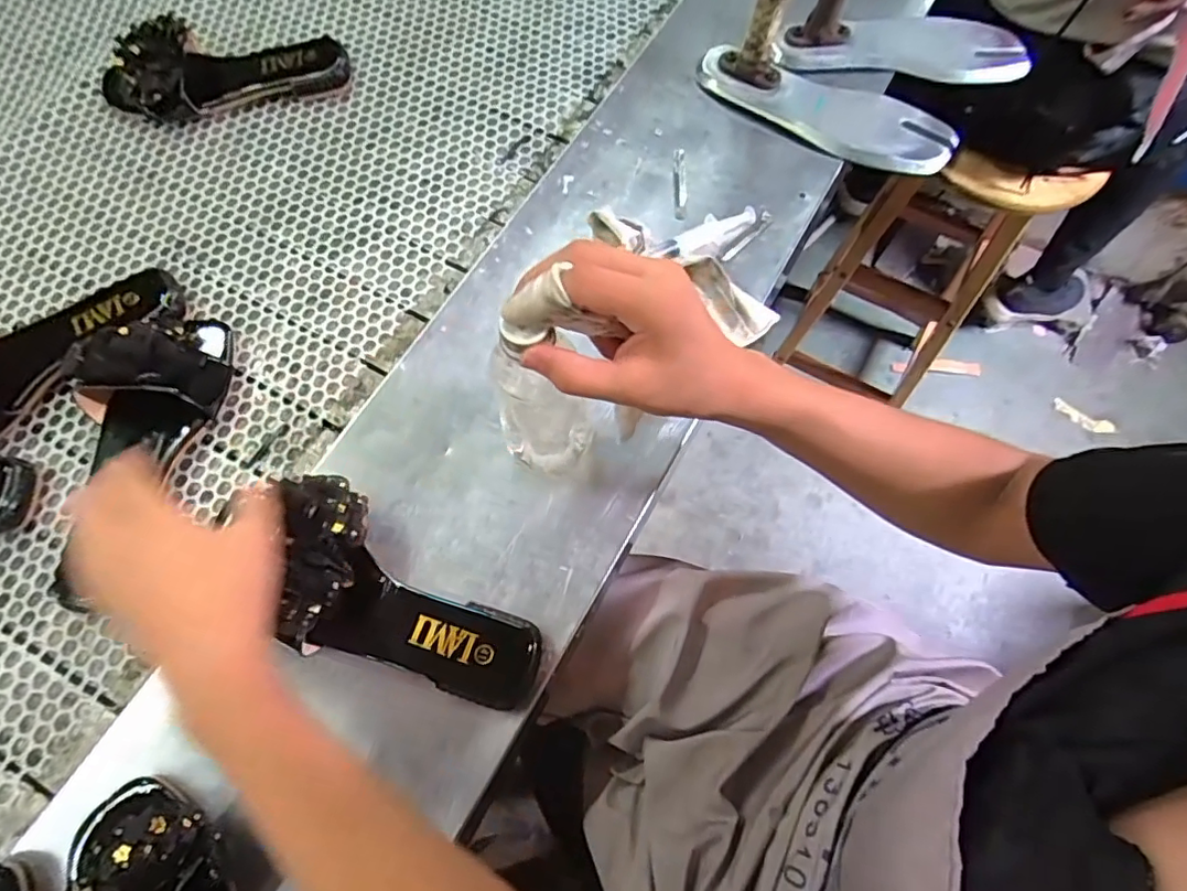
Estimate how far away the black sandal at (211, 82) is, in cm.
64.4
